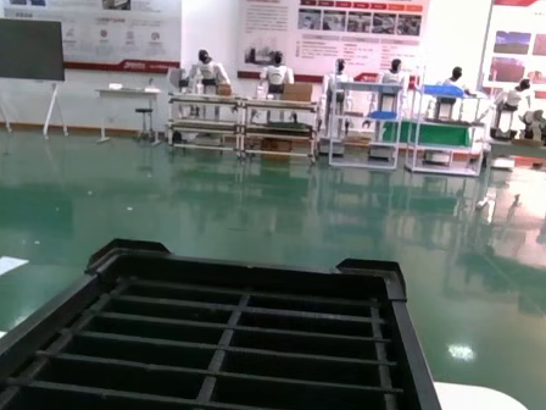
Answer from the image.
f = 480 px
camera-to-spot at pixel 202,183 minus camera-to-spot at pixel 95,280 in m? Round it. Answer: 4.4m
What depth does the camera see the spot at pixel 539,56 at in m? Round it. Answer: 6.1m
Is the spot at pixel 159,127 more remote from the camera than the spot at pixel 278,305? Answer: Yes
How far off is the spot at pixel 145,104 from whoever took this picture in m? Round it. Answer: 7.2m
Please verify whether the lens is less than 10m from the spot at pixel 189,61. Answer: Yes
